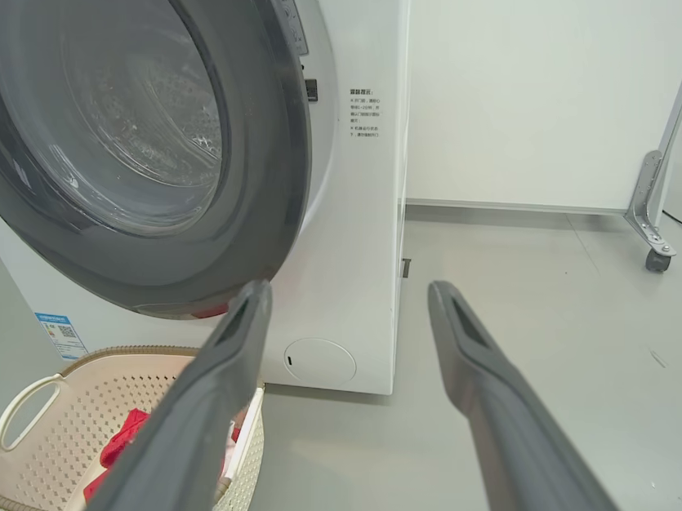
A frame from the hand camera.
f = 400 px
What's the depth of the spot at (70, 53) in this frame? Measure in metres.
about 0.426 m
The spot at (420, 249) and the spot at (182, 311): which one is nearer to the camera?
the spot at (182, 311)
Roughly how far is the spot at (70, 53) from the spot at (182, 311) in the actual scene? Measure in metres.
about 0.311 m
which is nearer, the spot at (165, 162) or the spot at (552, 14)
the spot at (165, 162)
